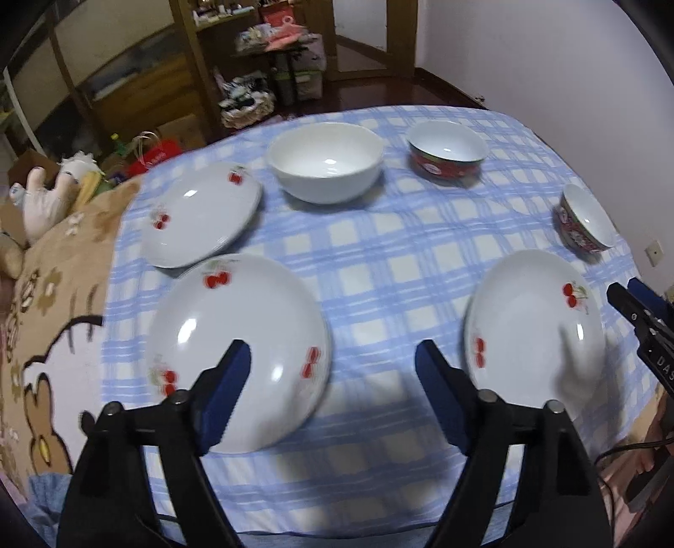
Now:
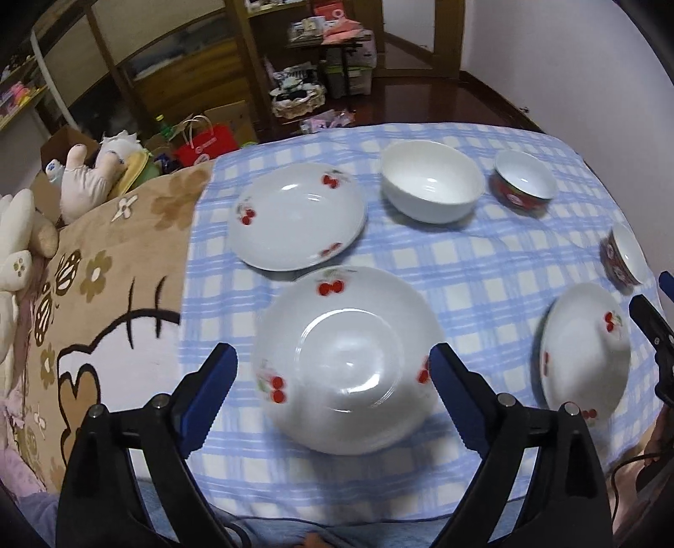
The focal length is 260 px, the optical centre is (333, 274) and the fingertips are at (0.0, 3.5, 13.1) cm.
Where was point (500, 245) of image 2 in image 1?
[411, 218]
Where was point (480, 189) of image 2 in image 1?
[382, 161]
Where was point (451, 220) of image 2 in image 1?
[348, 197]
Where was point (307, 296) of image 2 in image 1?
[195, 290]
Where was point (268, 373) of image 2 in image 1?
[161, 368]
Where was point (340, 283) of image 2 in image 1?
[225, 274]
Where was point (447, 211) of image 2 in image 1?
[340, 187]
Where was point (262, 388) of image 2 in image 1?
[155, 382]
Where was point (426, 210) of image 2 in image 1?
[317, 190]
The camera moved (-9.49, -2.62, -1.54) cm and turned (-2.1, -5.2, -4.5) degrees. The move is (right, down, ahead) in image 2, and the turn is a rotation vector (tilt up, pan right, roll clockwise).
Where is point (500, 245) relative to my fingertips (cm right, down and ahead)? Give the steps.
Match in image 1: (411, 218)
Lens distortion: too large to triangulate
Depth by eye ≈ 27.6 cm
Right of the camera ≈ 21.0 cm
Down from the camera ≈ -3.6 cm
From the fingertips = (right, down, depth) - fingertips = (21.0, -3.6, 27.6) - (0.0, 3.5, 13.1) = (21.0, -7.1, 14.5) cm
Would closing now pinch that exact spot? no
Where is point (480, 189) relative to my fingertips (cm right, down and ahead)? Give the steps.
Match in image 1: (382, 161)
Lens distortion: too large to triangulate
Depth by eye ≈ 26.3 cm
Right of the camera ≈ 17.6 cm
Down from the camera ≈ -10.1 cm
From the fingertips = (right, down, depth) - fingertips = (17.6, -10.1, 26.3) - (0.0, 3.5, 13.1) = (17.6, -13.6, 13.2) cm
Would closing now pinch that exact spot? no
